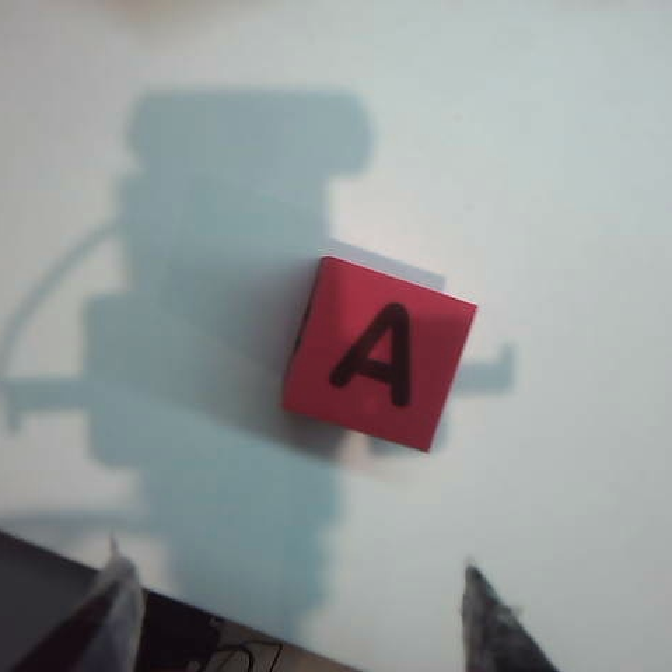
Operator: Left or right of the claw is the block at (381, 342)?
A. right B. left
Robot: A. right
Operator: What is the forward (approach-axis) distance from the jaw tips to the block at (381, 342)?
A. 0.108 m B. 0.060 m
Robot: A. 0.108 m
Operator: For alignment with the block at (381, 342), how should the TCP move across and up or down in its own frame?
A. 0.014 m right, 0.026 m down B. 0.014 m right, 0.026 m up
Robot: A. 0.014 m right, 0.026 m down
